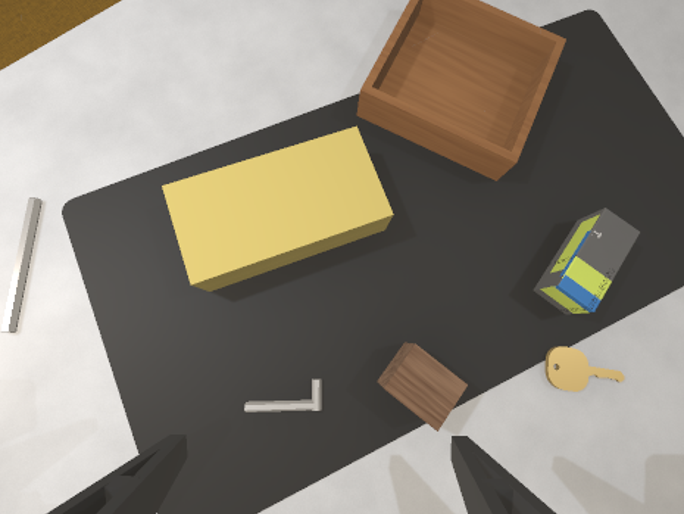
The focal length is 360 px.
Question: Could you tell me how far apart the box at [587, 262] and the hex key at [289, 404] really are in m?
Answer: 0.201 m.

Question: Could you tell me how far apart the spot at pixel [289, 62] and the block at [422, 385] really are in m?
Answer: 0.245 m.

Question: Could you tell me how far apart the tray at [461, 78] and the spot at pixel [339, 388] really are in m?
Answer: 0.240 m.

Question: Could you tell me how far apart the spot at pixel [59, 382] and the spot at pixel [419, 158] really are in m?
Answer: 0.272 m.

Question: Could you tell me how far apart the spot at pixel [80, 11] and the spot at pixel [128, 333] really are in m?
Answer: 1.520 m.

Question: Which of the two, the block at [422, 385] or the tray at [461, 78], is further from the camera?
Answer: The tray.

